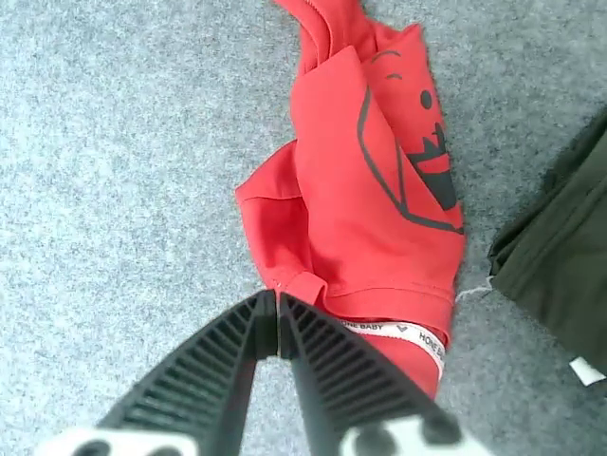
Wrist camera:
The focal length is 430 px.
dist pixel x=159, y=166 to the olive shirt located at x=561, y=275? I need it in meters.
0.251 metres.
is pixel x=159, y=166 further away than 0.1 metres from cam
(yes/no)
Yes.
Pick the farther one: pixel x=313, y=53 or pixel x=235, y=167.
Pixel x=235, y=167.
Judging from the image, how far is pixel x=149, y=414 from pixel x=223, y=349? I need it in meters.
0.025 metres.
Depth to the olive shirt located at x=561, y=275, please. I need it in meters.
0.238 metres.
